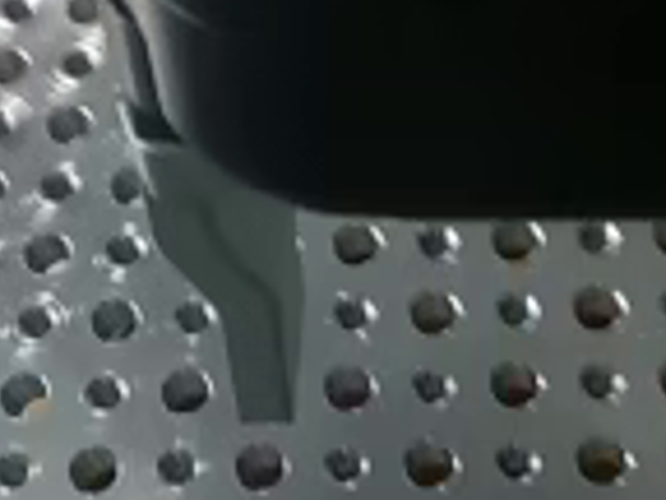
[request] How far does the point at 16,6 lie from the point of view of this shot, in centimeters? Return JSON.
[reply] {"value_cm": 29.2}
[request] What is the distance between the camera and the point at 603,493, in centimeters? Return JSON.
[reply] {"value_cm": 22.1}
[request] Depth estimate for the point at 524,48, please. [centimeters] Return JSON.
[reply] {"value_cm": 8.3}
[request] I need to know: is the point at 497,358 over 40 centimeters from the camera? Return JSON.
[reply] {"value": false}
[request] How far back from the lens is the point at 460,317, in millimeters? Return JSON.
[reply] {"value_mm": 241}
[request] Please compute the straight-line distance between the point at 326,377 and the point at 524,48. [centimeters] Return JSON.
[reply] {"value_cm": 16.1}
